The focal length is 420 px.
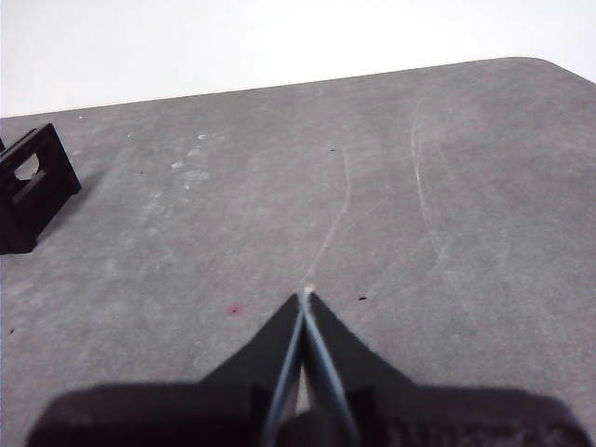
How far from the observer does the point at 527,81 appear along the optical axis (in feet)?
2.009

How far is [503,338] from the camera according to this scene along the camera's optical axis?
0.833 feet

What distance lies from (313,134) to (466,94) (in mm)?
237

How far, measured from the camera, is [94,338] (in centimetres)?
28.7

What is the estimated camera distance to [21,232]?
0.371 metres

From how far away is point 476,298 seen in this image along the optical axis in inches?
11.08

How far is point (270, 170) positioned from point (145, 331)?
0.760ft

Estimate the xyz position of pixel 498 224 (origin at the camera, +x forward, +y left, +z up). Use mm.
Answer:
(344, -157, -2)

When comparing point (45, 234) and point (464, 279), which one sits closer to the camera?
point (464, 279)

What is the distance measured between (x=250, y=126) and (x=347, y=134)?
144 millimetres

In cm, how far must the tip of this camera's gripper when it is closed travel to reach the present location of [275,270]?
19.5

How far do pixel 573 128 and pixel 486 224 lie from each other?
22.5cm

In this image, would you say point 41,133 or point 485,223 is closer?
point 485,223

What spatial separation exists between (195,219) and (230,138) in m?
0.189

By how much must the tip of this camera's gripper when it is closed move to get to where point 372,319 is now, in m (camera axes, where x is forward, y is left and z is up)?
(0.142, -0.044, -0.038)

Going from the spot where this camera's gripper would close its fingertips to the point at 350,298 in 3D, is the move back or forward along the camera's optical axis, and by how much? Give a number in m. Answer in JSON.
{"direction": "forward", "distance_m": 0.160}

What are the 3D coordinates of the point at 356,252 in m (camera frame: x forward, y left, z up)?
(0.334, -0.040, -0.025)

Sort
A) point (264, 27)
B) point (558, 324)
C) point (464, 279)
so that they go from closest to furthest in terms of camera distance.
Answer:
point (558, 324) → point (464, 279) → point (264, 27)

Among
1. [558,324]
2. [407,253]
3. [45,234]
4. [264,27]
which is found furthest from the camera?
[264,27]

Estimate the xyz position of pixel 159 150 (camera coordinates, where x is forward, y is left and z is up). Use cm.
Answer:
(53.9, 18.7, 9.2)

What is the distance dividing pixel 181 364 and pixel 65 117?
1.954 ft

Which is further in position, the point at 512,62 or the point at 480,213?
the point at 512,62

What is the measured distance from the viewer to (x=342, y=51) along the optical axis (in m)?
0.690

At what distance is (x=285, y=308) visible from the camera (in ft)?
0.372

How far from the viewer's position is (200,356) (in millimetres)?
266

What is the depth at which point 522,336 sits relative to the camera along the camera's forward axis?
0.831 feet

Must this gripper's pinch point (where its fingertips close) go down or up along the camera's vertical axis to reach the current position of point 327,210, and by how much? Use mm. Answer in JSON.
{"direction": "up", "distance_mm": 36}
